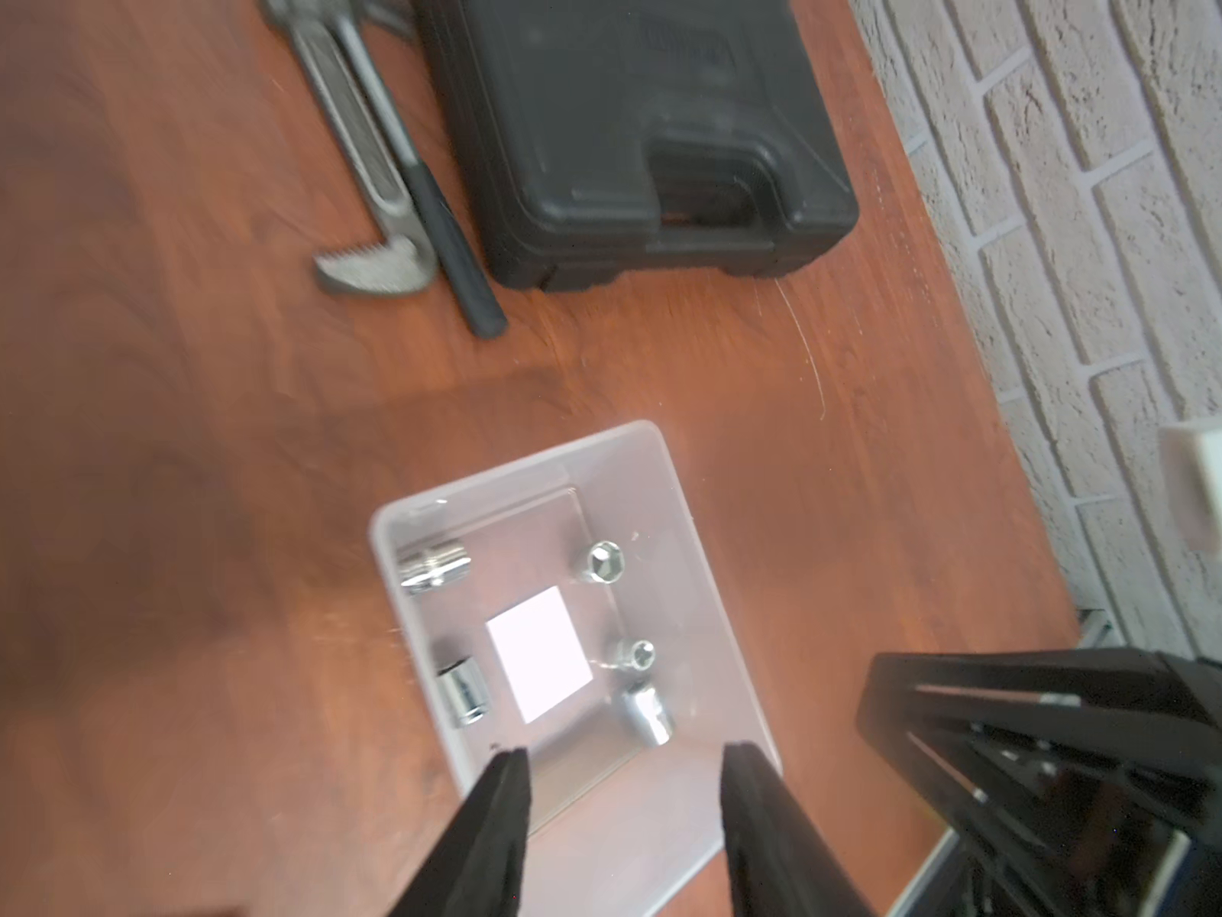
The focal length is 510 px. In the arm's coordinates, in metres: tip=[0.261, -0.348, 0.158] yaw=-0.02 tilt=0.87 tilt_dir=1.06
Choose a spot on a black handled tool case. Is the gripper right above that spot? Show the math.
Black handled tool case: pixel (639, 134)
Where the gripper would land: (466, 684)
Gap right in the picture ≈ 0.048 m
Gap up in the picture ≈ 0.233 m
Picture right, in the arm's axes = (cos(yaw), sin(yaw)) = (cos(-0.02), sin(-0.02)) = (1.000, -0.020)
Picture up, in the arm's axes = (-sin(yaw), cos(yaw)) = (0.020, 1.000)
Move = gap right * picture right + gap up * picture up = 0.048 * (1.000, -0.020) + 0.233 * (0.020, 1.000) = (0.053, 0.232) m
Target = tip + move = (0.261, -0.348) + (0.053, 0.232) = (0.314, -0.116) m
Distance to move = sqrt(0.053^2 + 0.232^2) = 0.238 m
Lined up (within 0.02 m)? 0.238 >= 0.02, so no
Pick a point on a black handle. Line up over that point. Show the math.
Black handle: pixel (451, 251)
Where the gripper would land: (466, 684)
Gap right in the picture ≈ -0.024 m
Gap up in the picture ≈ 0.182 m
Picture right, in the arm's axes = (cos(yaw), sin(yaw)) = (cos(-0.02), sin(-0.02)) = (1.000, -0.020)
Picture up, in the arm's axes = (-sin(yaw), cos(yaw)) = (0.020, 1.000)
Move = gap right * picture right + gap up * picture up = -0.024 * (1.000, -0.020) + 0.182 * (0.020, 1.000) = (-0.020, 0.182) m
Target = tip + move = (0.261, -0.348) + (-0.020, 0.182) = (0.241, -0.166) m
Distance to move = sqrt((-0.020)^2 + 0.182^2) = 0.183 m
Already lined up (within 0.02 m)? 0.183 >= 0.02, so no
